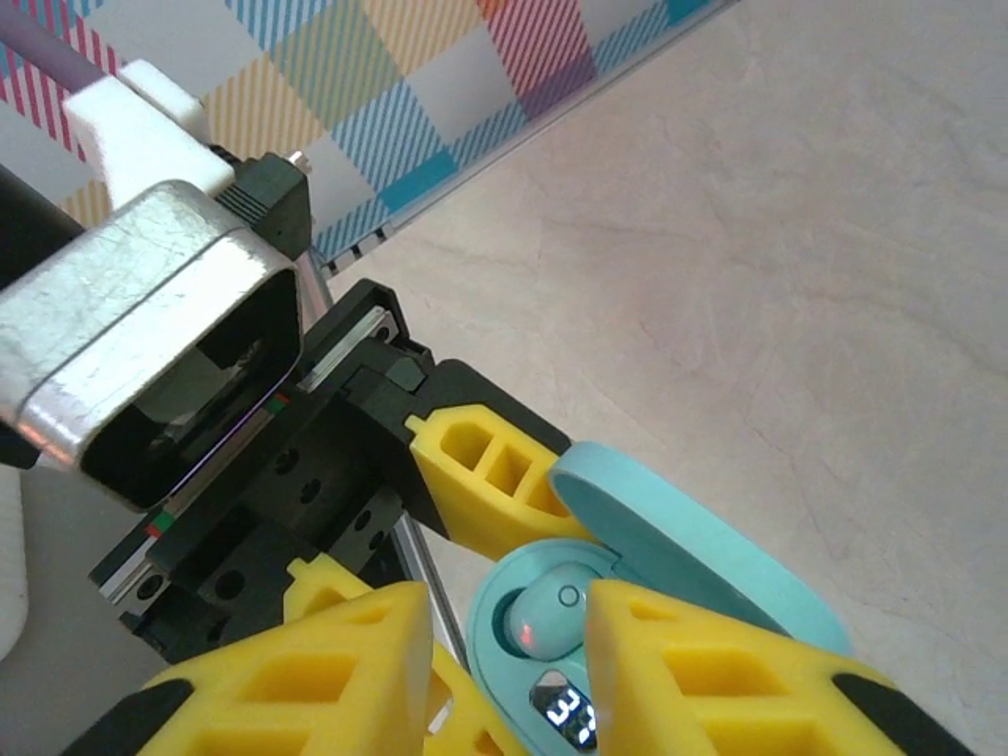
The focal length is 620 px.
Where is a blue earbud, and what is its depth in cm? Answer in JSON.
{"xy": [544, 621], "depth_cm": 12.2}
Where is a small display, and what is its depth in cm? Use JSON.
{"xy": [555, 696], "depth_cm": 11.9}
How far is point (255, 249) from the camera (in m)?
0.086
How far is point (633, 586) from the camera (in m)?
0.085
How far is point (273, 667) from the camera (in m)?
0.069
